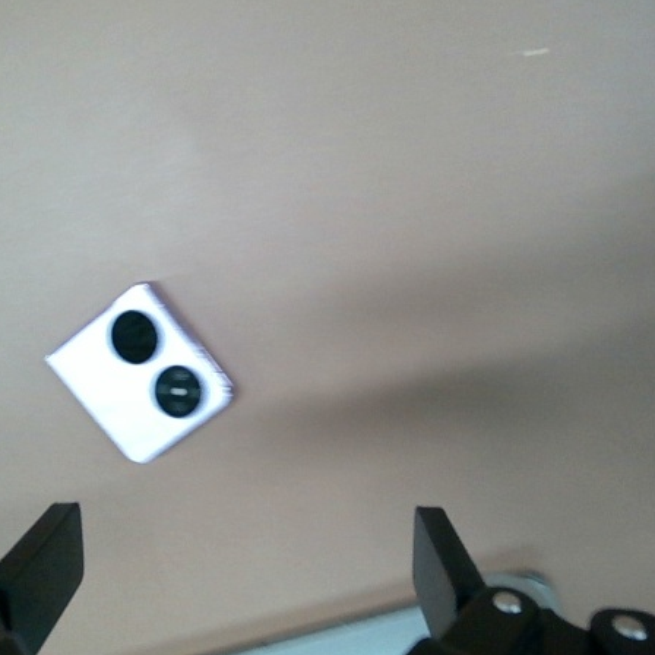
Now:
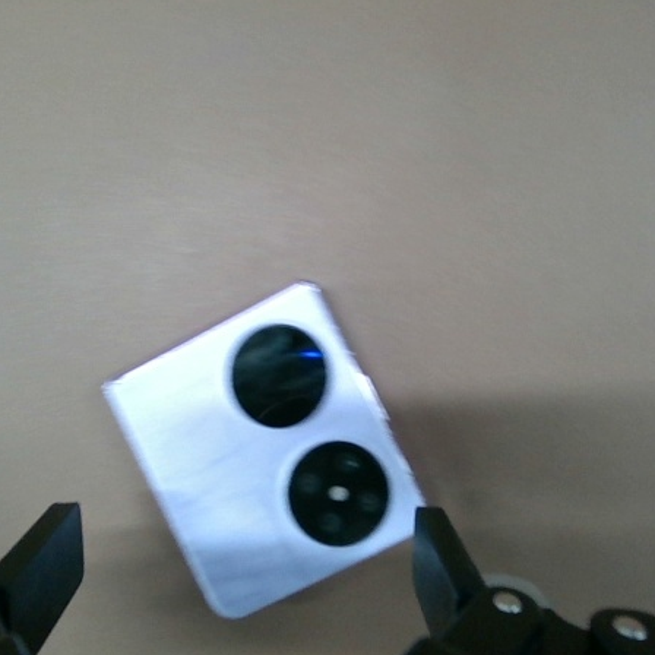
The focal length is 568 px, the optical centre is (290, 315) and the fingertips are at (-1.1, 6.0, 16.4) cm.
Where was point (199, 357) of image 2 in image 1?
[89, 335]
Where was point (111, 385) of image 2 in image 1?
[49, 357]
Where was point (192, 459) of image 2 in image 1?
[102, 388]
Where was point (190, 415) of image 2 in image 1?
[96, 365]
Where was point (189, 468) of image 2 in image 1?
[102, 392]
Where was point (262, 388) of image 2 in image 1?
[129, 344]
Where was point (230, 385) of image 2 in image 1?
[112, 345]
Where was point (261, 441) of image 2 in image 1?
[135, 371]
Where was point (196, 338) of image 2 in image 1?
[86, 325]
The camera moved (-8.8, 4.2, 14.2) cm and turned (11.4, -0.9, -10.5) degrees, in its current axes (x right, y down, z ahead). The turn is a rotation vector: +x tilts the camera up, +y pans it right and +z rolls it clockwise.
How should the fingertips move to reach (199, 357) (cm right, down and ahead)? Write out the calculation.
Match in image 1: (89, 335)
Lens distortion: small
Without the rotation = (89, 335) rotated by (-11.4, 0.9, 10.5) degrees = (84, 412)
Shift in x = 84 - 199 = -115 px
Pixels from centre = 84 - 290 = -206 px
Depth = (focal length * move right - pixels from centre * move ahead) / shift = (568 * (-8.8) - (-206) * 14.2) / (-115) = (-4998.4 - (-2925.2)) / (-115) = -2073.2 / (-115) = 18.0 cm
Right of the camera = (x - centre x) * depth / focal length = (199 - 290) * 18.0 / 568 = -2.9 cm
Down from the camera = (y - centre y) * depth / focal length = (357 - 315) * 18.0 / 568 = 1.3 cm
Offset = (right, down, depth) - fingertips = (-2.9, 1.3, 18.0) - (-1.1, 6.0, 16.4) = (-1.8, -4.7, 1.6) cm
Would the fingertips close on that exact spot? no
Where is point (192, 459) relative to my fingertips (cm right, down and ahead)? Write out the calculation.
Match in image 1: (102, 388)
Lens distortion: small
Without the rotation = (102, 388) rotated by (-11.4, 0.9, 10.5) degrees = (83, 469)
Shift in x = 83 - 192 = -109 px
Pixels from centre = 83 - 290 = -207 px
Depth = (focal length * move right - pixels from centre * move ahead) / shift = (568 * (-8.8) - (-207) * 14.2) / (-109) = (-4998.4 - (-2939.4)) / (-109) = -2059 / (-109) = 18.9 cm
Right of the camera = (x - centre x) * depth / focal length = (192 - 290) * 18.9 / 568 = -3.3 cm
Down from the camera = (y - centre y) * depth / focal length = (459 - 315) * 18.9 / 568 = 4.8 cm
Offset = (right, down, depth) - fingertips = (-3.3, 4.8, 18.9) - (-1.1, 6.0, 16.4) = (-2.2, -1.2, 2.5) cm
Would the fingertips close on that exact spot? no
